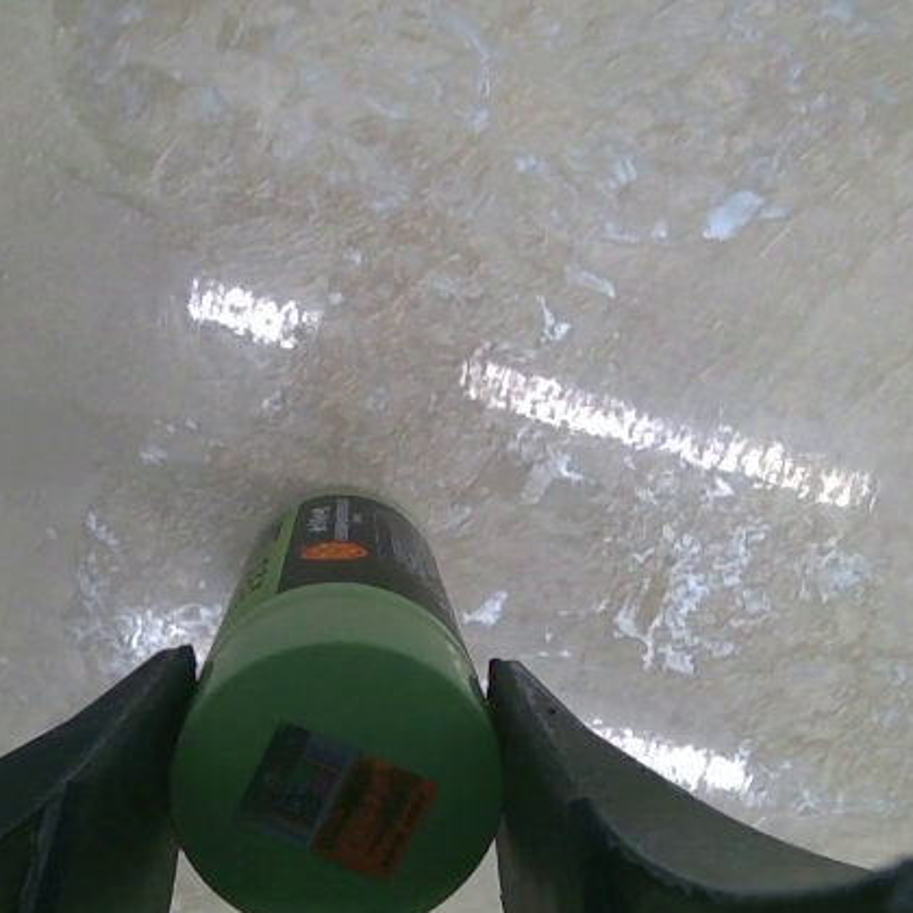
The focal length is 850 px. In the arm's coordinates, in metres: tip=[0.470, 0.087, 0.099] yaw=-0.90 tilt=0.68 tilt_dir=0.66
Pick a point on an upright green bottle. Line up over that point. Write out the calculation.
Upright green bottle: at (335, 761)
Spot straight below the gripper: (343, 668)
Offset right in the picture ~ 0.000 m
Offset up in the picture ~ -0.005 m
Picture right, in the arm's axes = (cos(yaw), sin(yaw)) = (cos(-0.90), sin(-0.90)) = (0.622, -0.783)
Picture up, in the arm's axes = (-sin(yaw), cos(yaw)) = (0.783, 0.622)
Move = offset right * picture right + offset up * picture up = 0.000 * (0.622, -0.783) + (-0.005) * (0.783, 0.622) = (-0.004, -0.003) m
New position = tip + move = (0.470, 0.087) + (-0.004, -0.003) = (0.466, 0.084) m
Distance to move = sqrt((-0.004)**2 + (-0.003)**2) = 0.005 m
Lined up before moving (within 0.02 m)? 0.005 < 0.02, so yes
